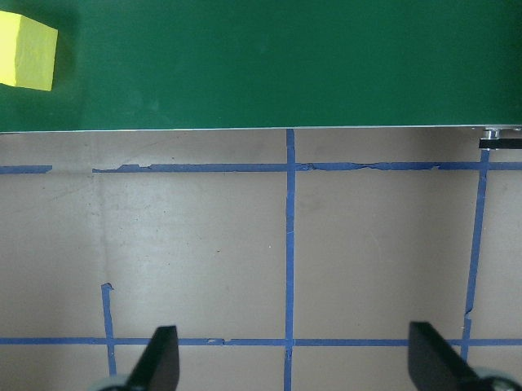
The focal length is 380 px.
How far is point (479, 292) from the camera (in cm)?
49.9
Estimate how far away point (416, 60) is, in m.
0.38
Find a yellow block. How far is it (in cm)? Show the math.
Pixel: (27, 50)
Opposite edges: (22, 87), (29, 18)
Size in pixels = √((29 - 22)² + (87 - 18)²) = 69 px
Real size ≈ 6.3 cm
Depth = focal length × real size / size in pixels = 380 × 6.3 / 69 = 34.7 cm
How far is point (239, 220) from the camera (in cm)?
48.7
